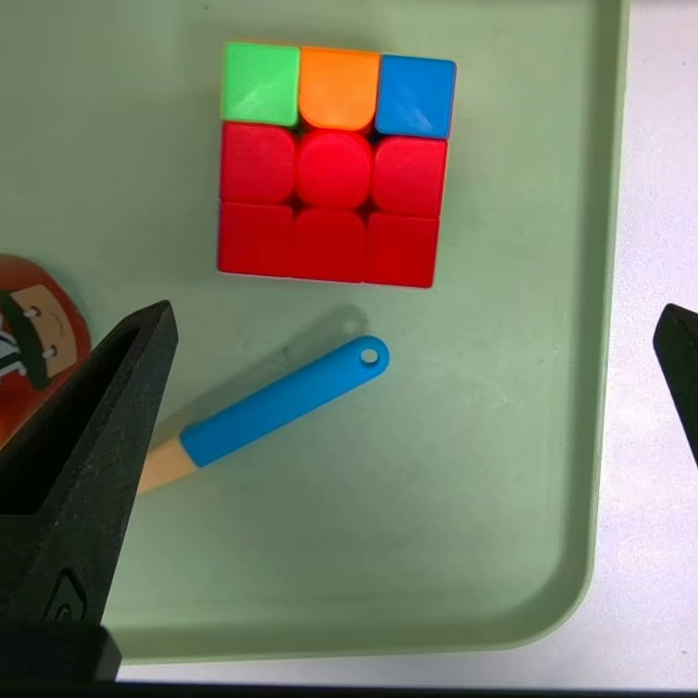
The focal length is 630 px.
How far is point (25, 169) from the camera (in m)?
0.20
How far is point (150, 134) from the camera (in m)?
0.20
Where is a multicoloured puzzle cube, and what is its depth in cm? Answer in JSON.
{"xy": [334, 112], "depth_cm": 14.9}
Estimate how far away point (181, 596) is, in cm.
23.8
